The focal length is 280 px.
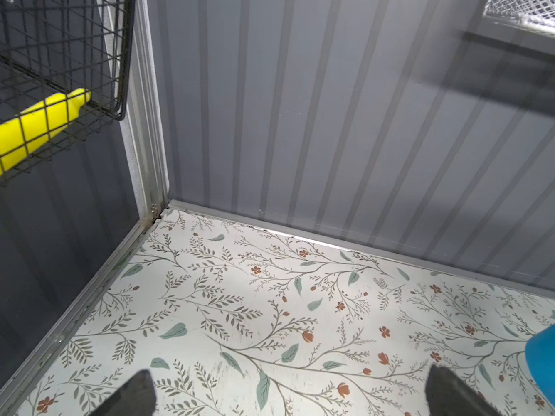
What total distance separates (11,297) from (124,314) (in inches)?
4.47

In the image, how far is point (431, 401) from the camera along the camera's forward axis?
0.09 metres

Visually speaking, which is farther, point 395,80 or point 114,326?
point 395,80

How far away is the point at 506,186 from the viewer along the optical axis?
1.434 feet

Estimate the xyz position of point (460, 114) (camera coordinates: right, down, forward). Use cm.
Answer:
(26.3, -12.4, 39.5)

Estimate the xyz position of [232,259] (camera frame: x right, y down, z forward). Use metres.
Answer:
(-0.072, 0.080, 0.452)

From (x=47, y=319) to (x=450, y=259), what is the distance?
0.67 m

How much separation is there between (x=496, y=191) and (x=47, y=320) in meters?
0.68

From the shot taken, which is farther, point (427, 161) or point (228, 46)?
point (427, 161)

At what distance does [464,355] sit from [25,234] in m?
0.58

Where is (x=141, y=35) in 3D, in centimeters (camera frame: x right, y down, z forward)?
(-18.7, -22.1, 40.9)

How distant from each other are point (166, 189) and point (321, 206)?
0.30 metres

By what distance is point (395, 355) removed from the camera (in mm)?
365

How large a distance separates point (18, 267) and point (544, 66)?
669mm

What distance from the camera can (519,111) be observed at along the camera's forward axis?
1.238 ft

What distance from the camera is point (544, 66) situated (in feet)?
1.13

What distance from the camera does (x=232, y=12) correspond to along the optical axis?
383mm

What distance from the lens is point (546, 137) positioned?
0.39 metres

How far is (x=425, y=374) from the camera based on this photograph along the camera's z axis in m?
0.35

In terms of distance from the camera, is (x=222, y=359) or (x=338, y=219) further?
(x=338, y=219)

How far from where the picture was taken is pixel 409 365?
0.36 meters
